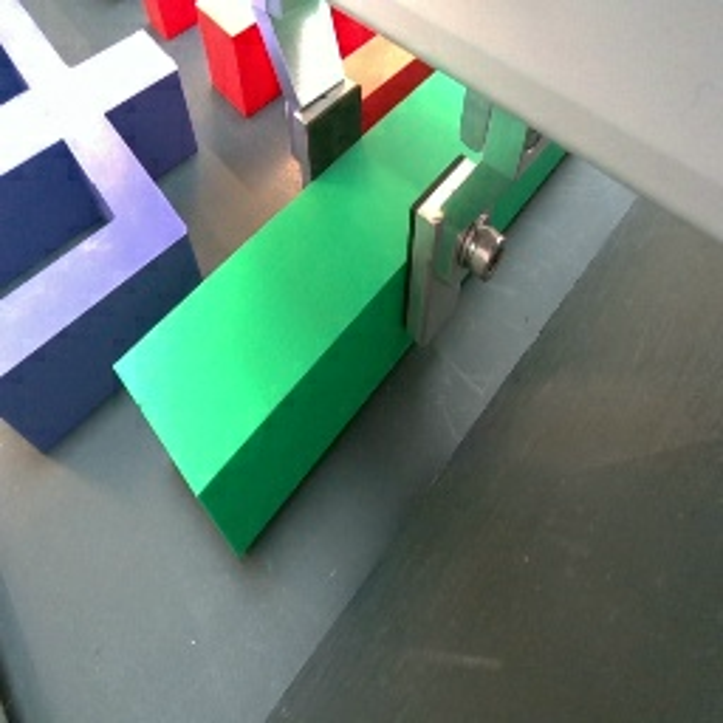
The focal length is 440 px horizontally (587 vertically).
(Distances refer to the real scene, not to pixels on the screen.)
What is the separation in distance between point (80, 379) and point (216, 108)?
125 mm

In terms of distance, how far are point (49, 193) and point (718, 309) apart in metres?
0.217

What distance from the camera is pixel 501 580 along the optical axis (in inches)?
3.59

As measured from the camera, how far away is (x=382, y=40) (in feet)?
0.606

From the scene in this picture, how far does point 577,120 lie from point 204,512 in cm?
12.2

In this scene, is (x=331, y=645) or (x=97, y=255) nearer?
(x=331, y=645)

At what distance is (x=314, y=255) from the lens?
0.134 meters

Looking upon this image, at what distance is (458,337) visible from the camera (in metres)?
0.159

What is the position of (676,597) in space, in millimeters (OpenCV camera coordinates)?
(52, 28, 70)

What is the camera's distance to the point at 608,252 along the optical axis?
0.156 m

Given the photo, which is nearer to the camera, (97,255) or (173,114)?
(97,255)

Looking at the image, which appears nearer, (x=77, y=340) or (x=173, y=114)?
(x=77, y=340)

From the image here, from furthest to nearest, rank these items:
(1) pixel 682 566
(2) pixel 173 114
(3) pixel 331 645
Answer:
(2) pixel 173 114 → (3) pixel 331 645 → (1) pixel 682 566

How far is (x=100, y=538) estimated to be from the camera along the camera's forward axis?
132 millimetres

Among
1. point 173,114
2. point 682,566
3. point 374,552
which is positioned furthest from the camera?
point 173,114

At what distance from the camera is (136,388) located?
0.117 meters

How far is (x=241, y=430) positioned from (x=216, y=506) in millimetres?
16

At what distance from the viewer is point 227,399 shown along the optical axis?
11.5 cm

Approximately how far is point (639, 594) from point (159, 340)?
11.9 cm

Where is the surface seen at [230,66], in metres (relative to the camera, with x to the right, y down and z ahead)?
(-0.056, -0.101, 0.200)

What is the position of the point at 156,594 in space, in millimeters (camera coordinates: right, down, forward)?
(-56, 50, 125)

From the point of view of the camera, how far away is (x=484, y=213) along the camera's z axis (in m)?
0.121
